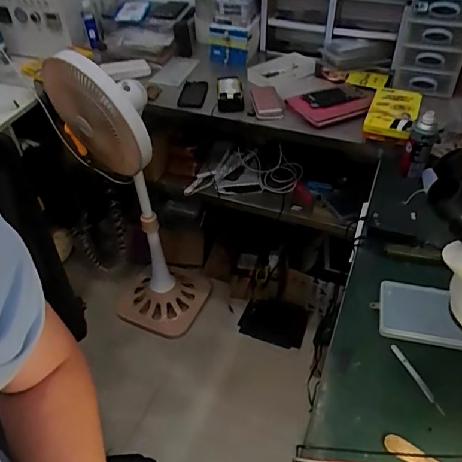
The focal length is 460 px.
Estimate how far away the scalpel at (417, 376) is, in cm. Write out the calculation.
Edges: (392, 344), (445, 416)
Actual size ~ 13.3 cm
Apparent size = sqrt((445 - 392)**2 + (416 - 344)**2) = 89 px
Depth = focal length * actual size / apparent size = 460 * 13.3 / 89 = 68.7 cm
